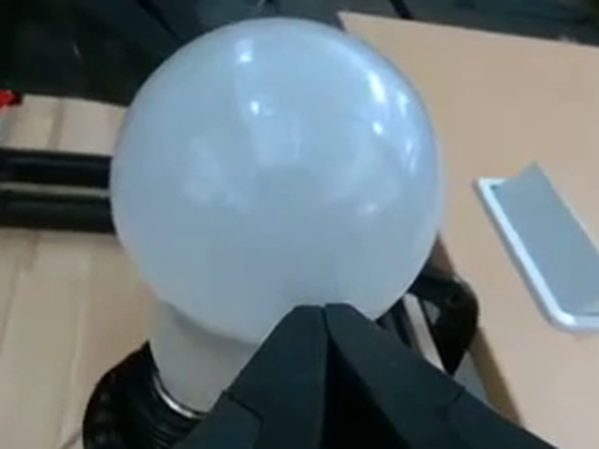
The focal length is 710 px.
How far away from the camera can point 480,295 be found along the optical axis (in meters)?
0.54

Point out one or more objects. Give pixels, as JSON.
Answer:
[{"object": "dark socket", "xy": [149, 415]}]

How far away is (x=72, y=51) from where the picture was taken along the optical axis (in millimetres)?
170

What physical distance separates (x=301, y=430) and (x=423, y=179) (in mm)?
70

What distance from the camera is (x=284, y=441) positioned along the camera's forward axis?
65 millimetres

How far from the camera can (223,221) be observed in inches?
4.71

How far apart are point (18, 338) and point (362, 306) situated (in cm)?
35.0

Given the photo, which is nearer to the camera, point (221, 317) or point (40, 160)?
point (221, 317)

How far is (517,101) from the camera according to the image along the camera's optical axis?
813 millimetres

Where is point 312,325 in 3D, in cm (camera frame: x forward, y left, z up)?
(9.6, -0.2, -1.4)

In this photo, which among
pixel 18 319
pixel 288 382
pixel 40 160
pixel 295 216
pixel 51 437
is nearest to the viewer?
pixel 288 382

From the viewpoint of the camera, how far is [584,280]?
0.56 meters

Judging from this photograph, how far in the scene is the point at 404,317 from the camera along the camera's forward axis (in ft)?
1.59

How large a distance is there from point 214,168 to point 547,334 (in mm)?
450

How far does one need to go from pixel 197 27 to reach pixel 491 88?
719 millimetres

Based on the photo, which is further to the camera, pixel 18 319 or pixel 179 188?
pixel 18 319

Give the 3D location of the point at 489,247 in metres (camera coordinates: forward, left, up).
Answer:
(0.585, -0.154, -0.018)

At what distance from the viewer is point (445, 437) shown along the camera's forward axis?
0.07m
